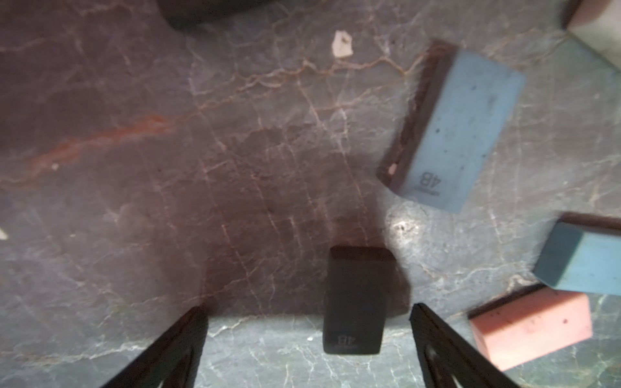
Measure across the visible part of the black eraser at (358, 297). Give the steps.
Physical span ≈ 4.5 cm
Opposite edges: (354, 354), (363, 247)
Apparent span = √((363 - 354)² + (354 - 247)²) = 107 px
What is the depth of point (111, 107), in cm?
7.2
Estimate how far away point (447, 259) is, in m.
0.094
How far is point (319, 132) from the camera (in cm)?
7.7
